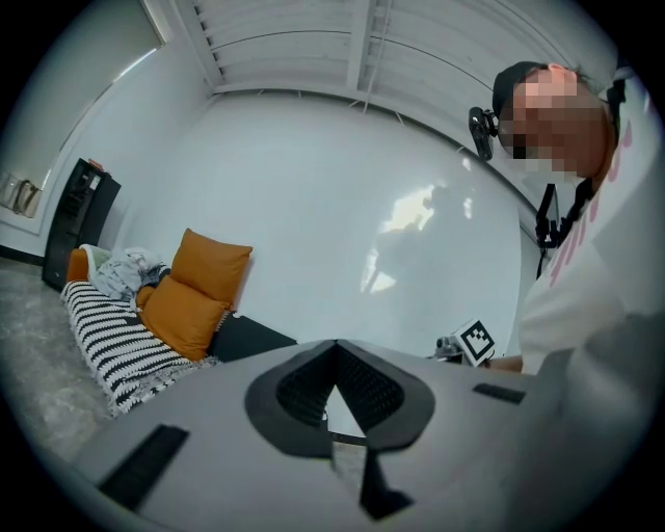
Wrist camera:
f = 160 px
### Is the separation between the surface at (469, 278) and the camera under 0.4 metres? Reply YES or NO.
NO

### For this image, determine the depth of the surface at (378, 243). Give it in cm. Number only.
93.3

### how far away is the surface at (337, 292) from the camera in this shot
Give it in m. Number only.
0.876

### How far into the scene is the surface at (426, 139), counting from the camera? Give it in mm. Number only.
1133

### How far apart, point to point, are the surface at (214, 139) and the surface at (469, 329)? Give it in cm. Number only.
206.1

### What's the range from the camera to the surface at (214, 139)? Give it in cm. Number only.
104.0

